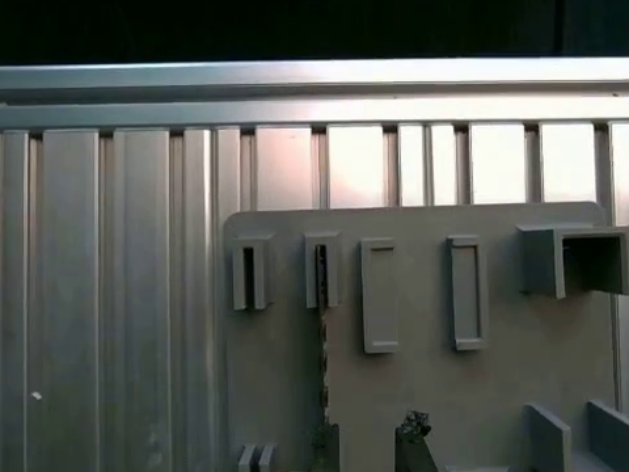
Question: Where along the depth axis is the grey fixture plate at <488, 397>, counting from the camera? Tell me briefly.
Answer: Around 0.277 m.

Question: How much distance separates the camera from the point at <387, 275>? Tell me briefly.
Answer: Approximately 0.270 m.

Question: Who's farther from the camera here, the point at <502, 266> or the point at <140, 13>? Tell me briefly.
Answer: Looks like the point at <140, 13>.

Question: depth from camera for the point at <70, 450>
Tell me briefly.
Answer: Roughly 0.289 m.

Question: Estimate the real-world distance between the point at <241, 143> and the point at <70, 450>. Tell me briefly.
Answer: Around 0.193 m, point to point.

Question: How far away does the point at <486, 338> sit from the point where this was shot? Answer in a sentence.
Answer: That's 0.266 m.

